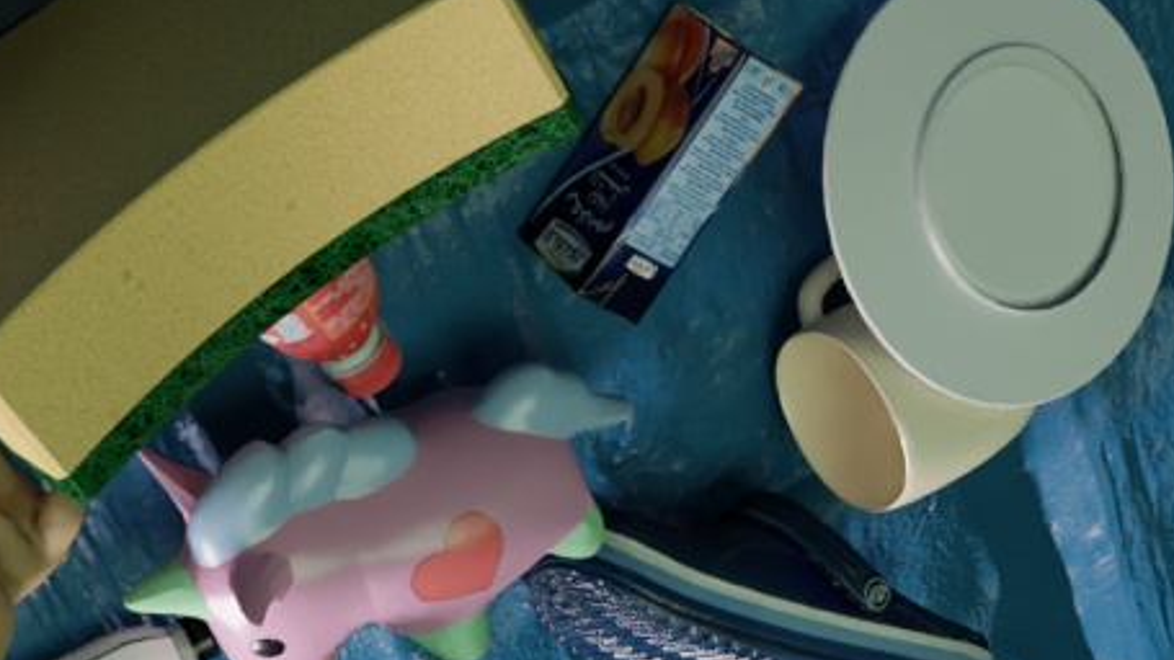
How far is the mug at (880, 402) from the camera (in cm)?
113.2
